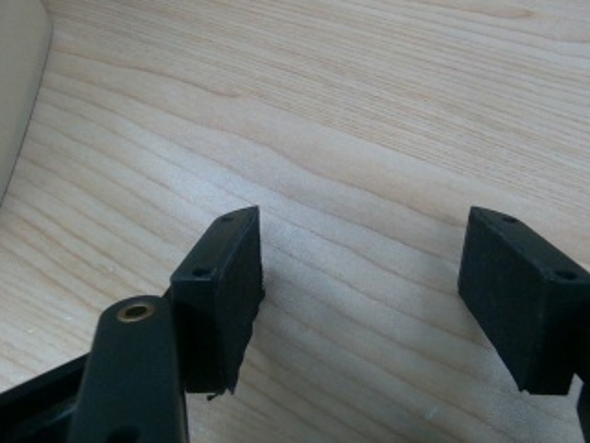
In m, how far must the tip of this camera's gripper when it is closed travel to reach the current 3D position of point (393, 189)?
0.025

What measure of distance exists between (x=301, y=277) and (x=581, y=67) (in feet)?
0.438

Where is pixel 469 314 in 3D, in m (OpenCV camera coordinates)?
(0.045, 0.024, 0.101)

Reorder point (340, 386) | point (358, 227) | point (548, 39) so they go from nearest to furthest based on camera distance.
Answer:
point (340, 386) → point (358, 227) → point (548, 39)

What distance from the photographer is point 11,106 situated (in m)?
0.139

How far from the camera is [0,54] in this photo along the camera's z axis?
5.37 inches

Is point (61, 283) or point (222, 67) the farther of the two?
point (222, 67)

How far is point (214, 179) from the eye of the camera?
12.8cm

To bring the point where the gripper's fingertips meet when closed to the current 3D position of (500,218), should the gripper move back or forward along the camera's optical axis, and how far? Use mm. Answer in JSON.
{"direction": "back", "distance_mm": 29}

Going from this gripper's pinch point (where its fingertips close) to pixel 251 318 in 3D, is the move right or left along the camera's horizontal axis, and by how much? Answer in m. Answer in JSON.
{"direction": "left", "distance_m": 0.026}

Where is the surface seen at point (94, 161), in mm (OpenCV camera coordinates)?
(-65, -20, 135)

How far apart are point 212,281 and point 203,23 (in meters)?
0.143

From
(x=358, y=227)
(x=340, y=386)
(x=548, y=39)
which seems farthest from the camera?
(x=548, y=39)

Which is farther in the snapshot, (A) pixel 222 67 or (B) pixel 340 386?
(A) pixel 222 67

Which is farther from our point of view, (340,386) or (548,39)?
(548,39)

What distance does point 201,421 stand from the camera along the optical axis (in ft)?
0.307

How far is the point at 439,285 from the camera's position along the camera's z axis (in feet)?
0.346

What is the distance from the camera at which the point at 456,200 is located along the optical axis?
118 mm

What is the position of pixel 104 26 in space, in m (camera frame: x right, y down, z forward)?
(-0.080, -0.082, 0.173)

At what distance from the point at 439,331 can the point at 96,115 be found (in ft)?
0.439

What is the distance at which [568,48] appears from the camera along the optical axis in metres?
0.149

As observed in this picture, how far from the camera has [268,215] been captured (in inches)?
4.74

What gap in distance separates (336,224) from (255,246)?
0.036 m

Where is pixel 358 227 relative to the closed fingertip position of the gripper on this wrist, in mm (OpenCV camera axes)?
(2, -7, 5)

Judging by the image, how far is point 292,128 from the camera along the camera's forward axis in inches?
5.40

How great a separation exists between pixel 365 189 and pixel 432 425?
66 mm

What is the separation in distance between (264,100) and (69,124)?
6.9 cm
